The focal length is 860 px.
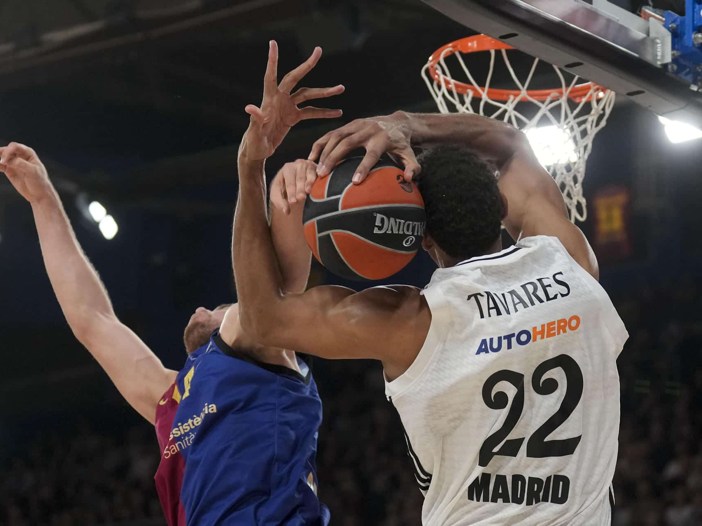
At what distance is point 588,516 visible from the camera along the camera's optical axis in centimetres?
201

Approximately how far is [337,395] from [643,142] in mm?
5131

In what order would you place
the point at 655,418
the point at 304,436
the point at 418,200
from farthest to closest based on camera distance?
the point at 655,418, the point at 304,436, the point at 418,200

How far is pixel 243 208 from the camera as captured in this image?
2.12m

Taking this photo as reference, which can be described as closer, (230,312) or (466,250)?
(466,250)

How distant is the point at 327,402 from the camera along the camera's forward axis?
11.8 metres

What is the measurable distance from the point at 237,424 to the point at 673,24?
2.14 metres

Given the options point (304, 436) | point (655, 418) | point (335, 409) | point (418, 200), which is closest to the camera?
point (418, 200)

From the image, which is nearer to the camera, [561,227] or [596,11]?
[561,227]

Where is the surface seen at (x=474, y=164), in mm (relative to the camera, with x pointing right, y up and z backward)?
(303, 240, -2115)

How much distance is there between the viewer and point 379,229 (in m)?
1.96

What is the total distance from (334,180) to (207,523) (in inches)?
51.0

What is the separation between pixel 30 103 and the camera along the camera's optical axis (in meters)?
11.4

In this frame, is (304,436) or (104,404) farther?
(104,404)

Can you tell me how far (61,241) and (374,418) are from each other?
7.86 metres

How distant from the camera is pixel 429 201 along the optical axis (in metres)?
2.09

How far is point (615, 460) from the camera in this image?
2125 mm

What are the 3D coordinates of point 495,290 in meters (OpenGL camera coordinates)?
(0.34, -0.06, -2.00)

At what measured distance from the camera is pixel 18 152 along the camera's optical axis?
3.46m

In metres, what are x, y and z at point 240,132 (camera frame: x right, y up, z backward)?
(-1.55, 1.84, -12.11)

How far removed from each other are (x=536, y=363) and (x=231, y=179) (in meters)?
11.1

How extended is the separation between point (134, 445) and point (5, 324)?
8.61 feet

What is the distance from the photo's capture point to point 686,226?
9.69m
